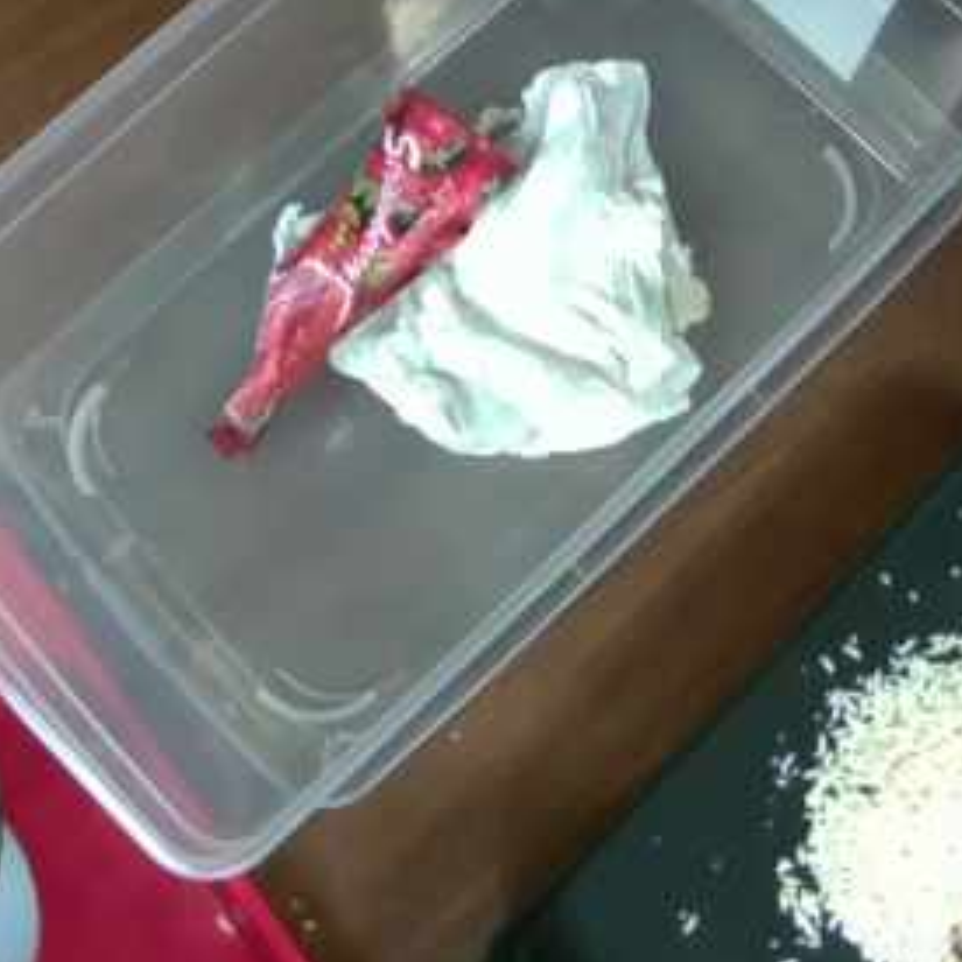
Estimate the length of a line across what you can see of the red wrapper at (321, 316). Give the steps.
Actual size ≈ 13.7 cm
Endpoints: (222, 454), (462, 122)
Size in pixels = √((462 - 222)² + (454 - 122)²) = 410 px
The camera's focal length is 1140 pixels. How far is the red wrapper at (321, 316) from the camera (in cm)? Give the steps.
Depth = focal length · actual size / size in pixels = 1140 · 13.7 / 410 = 38.1 cm
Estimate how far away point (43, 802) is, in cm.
36.9
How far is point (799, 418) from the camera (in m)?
0.394
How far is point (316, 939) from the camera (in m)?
0.357
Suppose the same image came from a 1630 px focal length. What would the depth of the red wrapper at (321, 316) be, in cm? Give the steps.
Depth = focal length · actual size / size in pixels = 1630 · 13.7 / 410 = 54.5 cm
